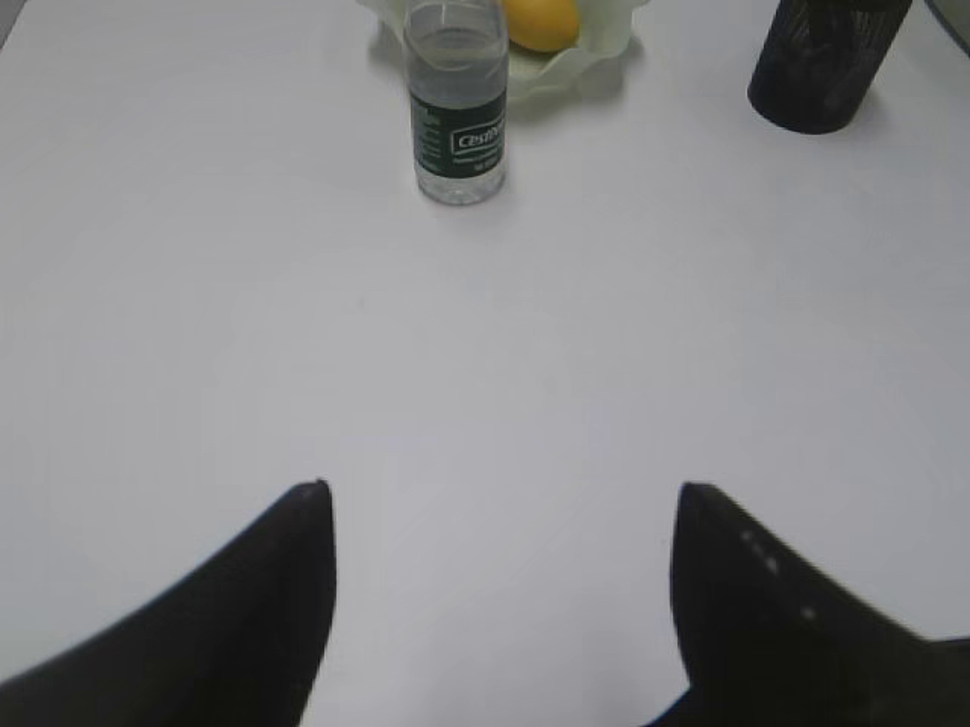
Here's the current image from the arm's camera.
Q: Up or down in my own frame, to aim at the bottle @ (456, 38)? Tell me briefly.
A: In the picture, up.
Q: Report the distance the bottle lies ahead of the fingertips along the gripper's heading. I need it in mm. Tell me briefly.
A: Roughly 328 millimetres.
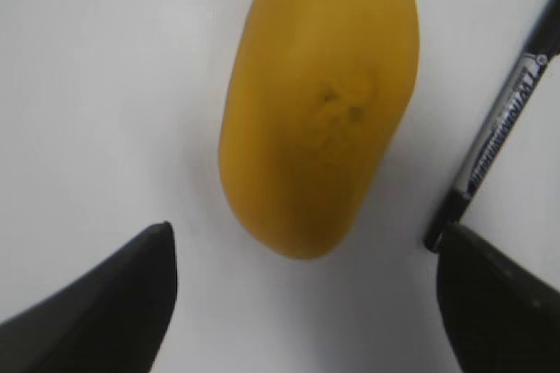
Q: Up or down in my own frame, to aim at the pen? Tell me briefly.
A: In the picture, up.
Q: Report the distance the pen lies ahead of the fingertips along the gripper's heading. I need it in mm. Tell me briefly.
A: Roughly 91 millimetres.
